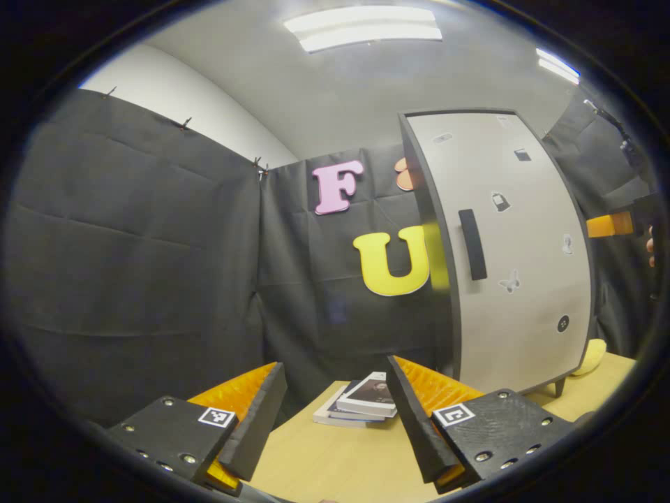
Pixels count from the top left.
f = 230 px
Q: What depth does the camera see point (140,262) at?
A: 0.553 meters
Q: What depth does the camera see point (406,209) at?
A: 1.045 meters
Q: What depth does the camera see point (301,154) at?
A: 2.999 meters
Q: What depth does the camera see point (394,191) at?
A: 1.104 meters
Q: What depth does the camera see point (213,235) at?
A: 0.918 meters
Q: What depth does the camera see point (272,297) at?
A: 1.057 meters
